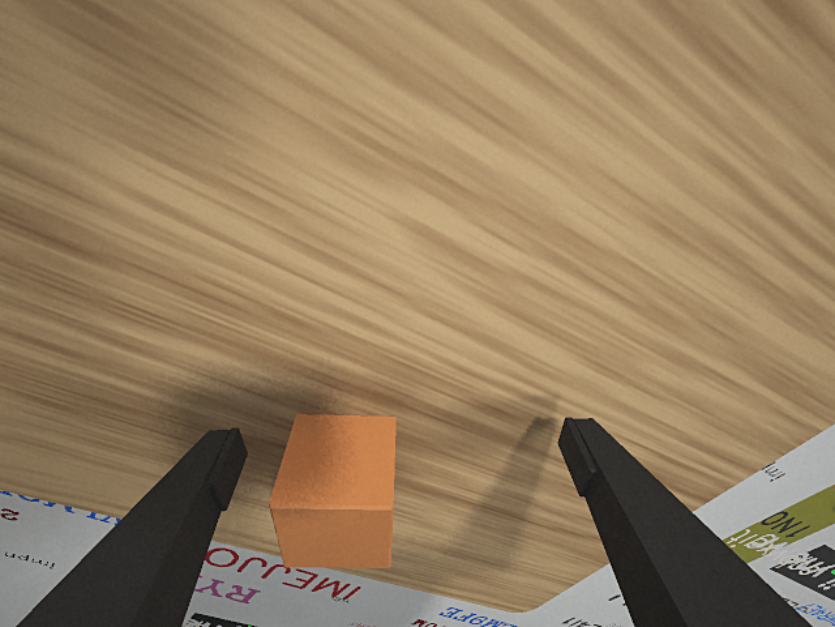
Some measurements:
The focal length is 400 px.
Operator: Would moving the gripper 2.8 cm in its pointing direction leave it still before point <78, 90>? Reply YES or NO.
Robot: NO
Operator: Does the end effector have to travel left to line up with the cube? Reply YES or NO.
Robot: YES
Operator: Tell me the distance between the camera and the cube.
Robot: About 11.4 cm.
